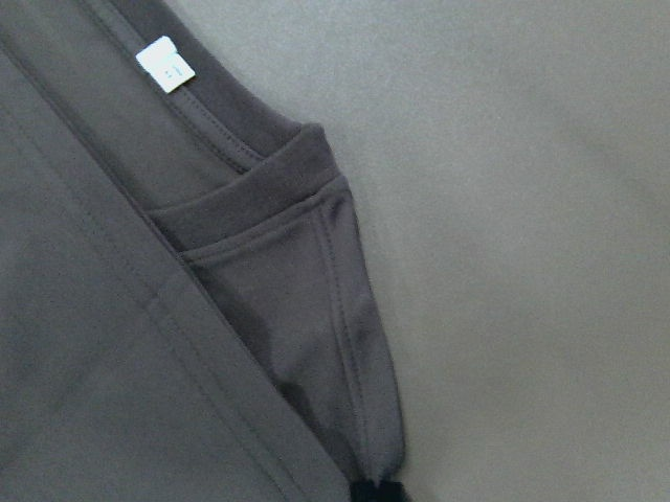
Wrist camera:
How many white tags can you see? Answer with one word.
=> One
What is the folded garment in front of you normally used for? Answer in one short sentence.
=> It is worn on the upper body as clothing.
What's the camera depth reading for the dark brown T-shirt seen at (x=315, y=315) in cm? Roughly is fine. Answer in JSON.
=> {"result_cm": 16}
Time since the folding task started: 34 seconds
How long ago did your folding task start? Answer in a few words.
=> 34 seconds ago
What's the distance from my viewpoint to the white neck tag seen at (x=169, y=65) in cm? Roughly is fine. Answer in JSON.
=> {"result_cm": 17}
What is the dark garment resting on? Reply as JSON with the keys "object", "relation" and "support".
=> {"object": "dark garment", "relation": "on", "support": "plain light-coloured surface"}
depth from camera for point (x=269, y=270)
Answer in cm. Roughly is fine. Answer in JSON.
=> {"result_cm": 16}
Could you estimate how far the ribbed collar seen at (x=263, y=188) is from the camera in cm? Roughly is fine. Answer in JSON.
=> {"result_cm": 16}
